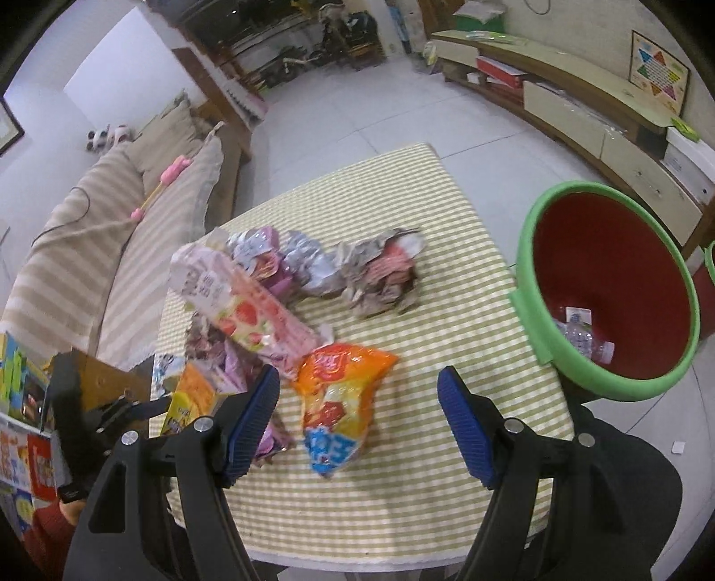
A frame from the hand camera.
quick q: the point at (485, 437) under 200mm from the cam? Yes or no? Yes.
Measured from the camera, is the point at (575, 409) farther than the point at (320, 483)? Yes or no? No.
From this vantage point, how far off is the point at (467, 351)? 230mm.
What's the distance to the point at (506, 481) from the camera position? 53mm.
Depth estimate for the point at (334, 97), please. 1827mm.
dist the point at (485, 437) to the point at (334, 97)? 2486mm.
